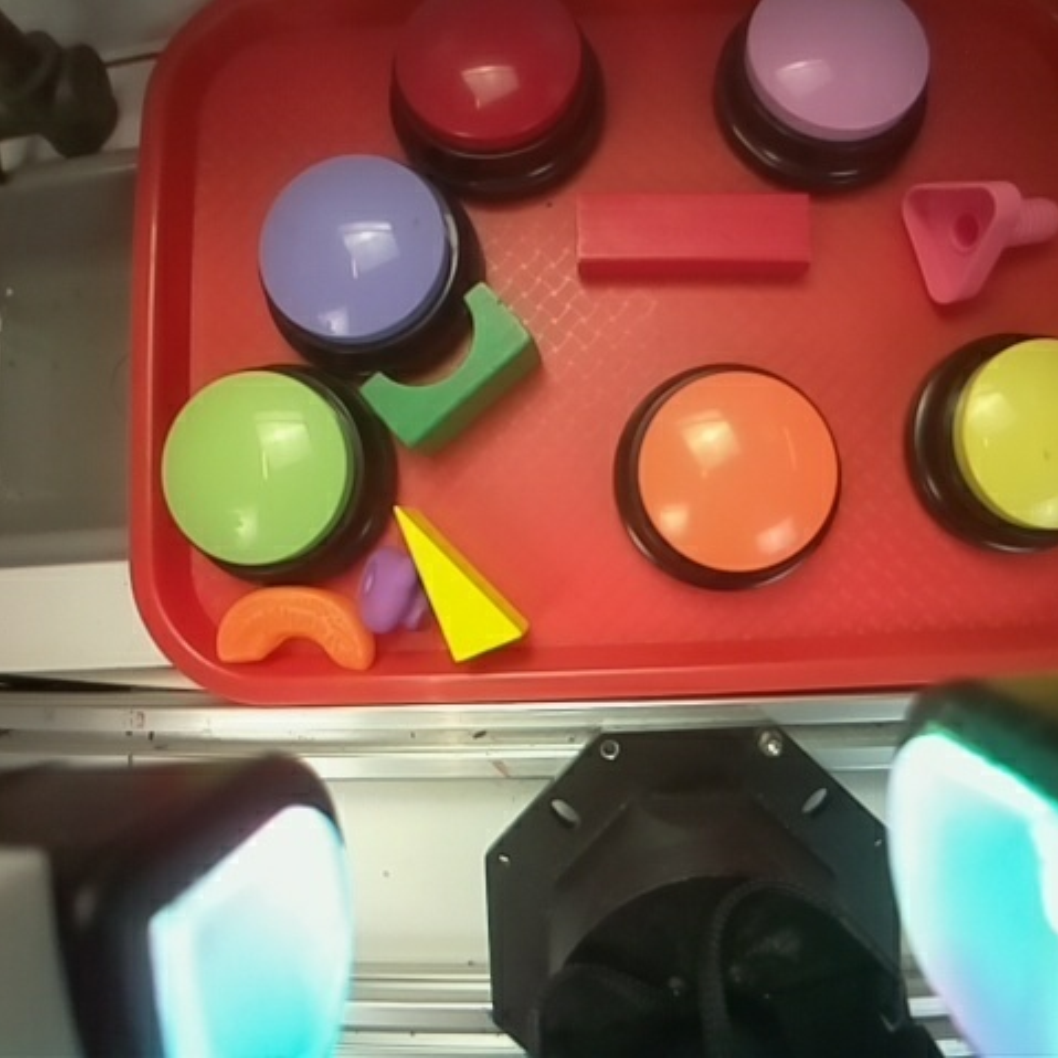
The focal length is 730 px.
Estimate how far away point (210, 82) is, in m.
0.30
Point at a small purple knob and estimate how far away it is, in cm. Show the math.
Pixel: (392, 590)
Endpoints: (381, 547), (398, 629)
Span in pixels = sqrt((398 - 381)**2 + (629 - 547)**2) = 84 px
True span ~ 3.1 cm
Distance from the camera = focal length * true span / span in pixels = 730 * 3.1 / 84 = 26.9 cm
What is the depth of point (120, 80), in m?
0.31
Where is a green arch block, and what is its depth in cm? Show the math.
Pixel: (456, 383)
Endpoints: (389, 429), (515, 318)
Span in pixels = sqrt((515 - 389)**2 + (429 - 318)**2) = 168 px
True span ~ 6.2 cm
Distance from the camera = focal length * true span / span in pixels = 730 * 6.2 / 168 = 26.9 cm
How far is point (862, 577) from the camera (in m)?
0.28
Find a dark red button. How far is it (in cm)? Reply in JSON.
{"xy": [487, 71], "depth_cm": 26.7}
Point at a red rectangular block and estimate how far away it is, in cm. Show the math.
Pixel: (692, 237)
Endpoints: (577, 239), (811, 236)
Span in pixels = sqrt((811 - 577)**2 + (239 - 236)**2) = 234 px
True span ~ 9.1 cm
Distance from the camera = focal length * true span / span in pixels = 730 * 9.1 / 234 = 28.4 cm
